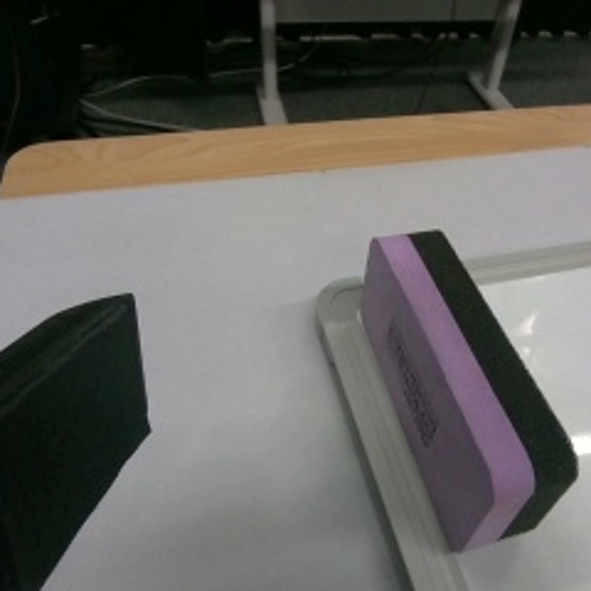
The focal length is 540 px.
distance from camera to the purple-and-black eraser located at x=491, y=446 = 148 mm
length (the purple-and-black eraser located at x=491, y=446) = 110 mm
